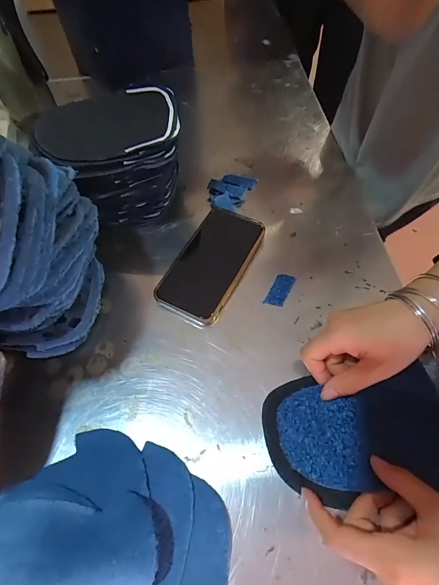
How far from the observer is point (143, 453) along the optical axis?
286mm

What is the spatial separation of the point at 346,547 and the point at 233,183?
415mm

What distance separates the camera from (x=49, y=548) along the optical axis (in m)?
0.235

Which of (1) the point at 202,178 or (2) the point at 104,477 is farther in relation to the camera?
(1) the point at 202,178

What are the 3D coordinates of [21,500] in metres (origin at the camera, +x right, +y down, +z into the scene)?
(-0.159, 0.167, 0.260)

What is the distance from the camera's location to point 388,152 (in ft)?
1.437

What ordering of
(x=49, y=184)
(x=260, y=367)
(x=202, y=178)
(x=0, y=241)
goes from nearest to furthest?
(x=0, y=241) < (x=49, y=184) < (x=260, y=367) < (x=202, y=178)

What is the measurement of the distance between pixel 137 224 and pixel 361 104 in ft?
1.129

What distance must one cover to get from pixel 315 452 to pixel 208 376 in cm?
22.9

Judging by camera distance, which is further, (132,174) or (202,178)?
(202,178)

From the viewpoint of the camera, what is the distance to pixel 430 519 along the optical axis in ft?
0.699

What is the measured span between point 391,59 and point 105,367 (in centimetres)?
43.8

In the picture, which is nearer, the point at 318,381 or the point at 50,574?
the point at 50,574

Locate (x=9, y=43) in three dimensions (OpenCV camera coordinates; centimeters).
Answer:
(-28.8, -34.3, 44.2)

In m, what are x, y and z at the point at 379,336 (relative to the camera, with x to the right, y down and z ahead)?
(0.135, 0.037, 0.269)

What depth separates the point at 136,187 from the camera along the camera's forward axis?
1.210 ft

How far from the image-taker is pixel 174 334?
48.6cm

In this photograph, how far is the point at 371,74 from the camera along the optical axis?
1.213ft

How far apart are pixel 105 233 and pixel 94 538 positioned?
319 millimetres

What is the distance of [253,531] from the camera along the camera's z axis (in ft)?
0.847

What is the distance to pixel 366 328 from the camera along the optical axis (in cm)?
27.2

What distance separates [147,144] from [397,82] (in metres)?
0.279

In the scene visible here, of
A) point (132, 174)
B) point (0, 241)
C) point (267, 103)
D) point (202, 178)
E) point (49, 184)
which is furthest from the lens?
point (202, 178)
